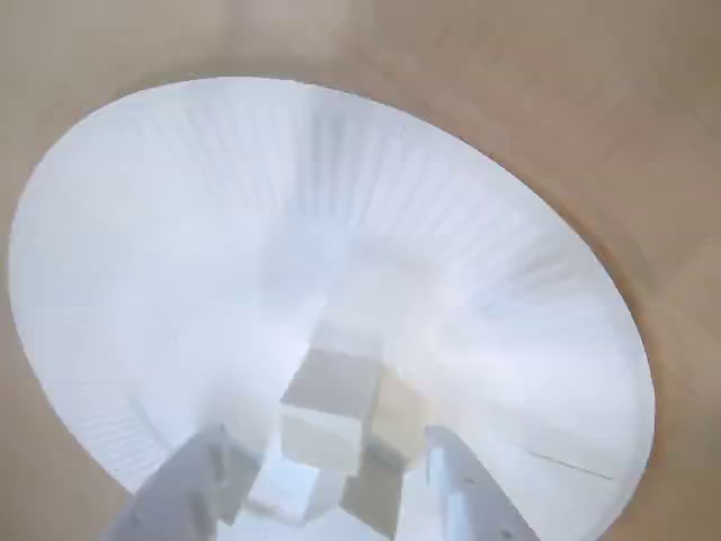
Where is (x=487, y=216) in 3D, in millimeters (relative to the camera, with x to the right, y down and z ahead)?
(17, -11, 131)

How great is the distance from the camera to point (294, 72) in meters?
0.13

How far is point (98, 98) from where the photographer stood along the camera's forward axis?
0.14m

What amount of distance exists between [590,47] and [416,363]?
8.9cm

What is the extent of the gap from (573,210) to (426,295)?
0.131 ft

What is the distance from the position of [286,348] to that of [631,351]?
90mm

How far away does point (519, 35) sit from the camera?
11.6cm

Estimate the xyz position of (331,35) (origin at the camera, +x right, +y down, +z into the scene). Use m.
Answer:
(-0.016, -0.050, 0.125)

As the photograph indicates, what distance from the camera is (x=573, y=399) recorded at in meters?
0.15

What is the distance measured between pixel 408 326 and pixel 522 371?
0.101 feet

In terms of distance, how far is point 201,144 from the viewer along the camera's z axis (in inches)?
5.39

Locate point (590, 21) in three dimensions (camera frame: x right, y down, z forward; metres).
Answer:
(0.037, -0.049, 0.111)

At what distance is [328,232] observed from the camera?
0.14 m

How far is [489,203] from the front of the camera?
13.0cm

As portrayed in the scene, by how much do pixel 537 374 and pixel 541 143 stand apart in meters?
0.06

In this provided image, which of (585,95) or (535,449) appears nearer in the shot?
(585,95)

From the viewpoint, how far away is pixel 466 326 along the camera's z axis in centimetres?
14.8

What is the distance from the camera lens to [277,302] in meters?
0.16

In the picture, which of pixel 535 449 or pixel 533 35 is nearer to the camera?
pixel 533 35
